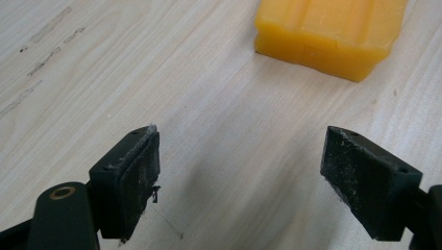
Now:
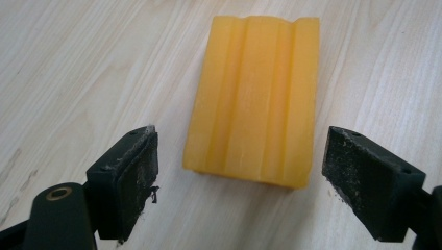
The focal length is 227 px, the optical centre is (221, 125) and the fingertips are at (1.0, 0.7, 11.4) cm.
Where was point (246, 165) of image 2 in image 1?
[327, 22]
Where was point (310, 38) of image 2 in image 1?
out of view
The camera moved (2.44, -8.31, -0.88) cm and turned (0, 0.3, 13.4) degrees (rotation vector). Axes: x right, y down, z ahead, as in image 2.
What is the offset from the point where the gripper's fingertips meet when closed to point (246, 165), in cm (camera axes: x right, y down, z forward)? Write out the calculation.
In image 1: (327, 22)
Lens distortion: small
Corrected for the turn = (327, 22) rotated by (0, -0.3, -13.4) degrees = (299, 1)
Shift in y = 1 − 165 = -164 px
Pixels from centre = 1 − 125 = -124 px
Depth = (focal length × move down − pixels from centre × move ahead) / shift = (227 × (-8.31) − (-124) × (-0.88)) / (-164) = (-1886.37 − 109.12) / (-164) = -1995.49 / (-164) = 12.2 cm
Right of the camera = (x − centre x) × depth / focal length = (246 − 221) × 12.2 / 227 = 1.3 cm
Down from the camera = (y − centre y) × depth / focal length = (165 − 125) × 12.2 / 227 = 2.1 cm
From the fingertips = (right, down, depth) − fingertips = (1.3, 2.1, 12.2) − (1.0, 0.7, 11.4) = (0.3, 1.4, 0.8) cm
Would the fingertips close on that exact spot? maybe
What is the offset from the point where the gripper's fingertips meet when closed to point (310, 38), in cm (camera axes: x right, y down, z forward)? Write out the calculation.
In image 1: out of view, so can't triangulate
Depth by eye ≈ 13.7 cm
Right of the camera = (x − centre x) × depth / focal length = (310 − 221) × 13.7 / 227 = 5.4 cm
Down from the camera = (y − centre y) × depth / focal length = (38 − 125) × 13.7 / 227 = -5.3 cm
From the fingertips = (right, down, depth) − fingertips = (5.4, -5.3, 13.7) − (1.0, 0.7, 11.4) = (4.4, -6.0, 2.3) cm
Would the fingertips close on that exact spot? no
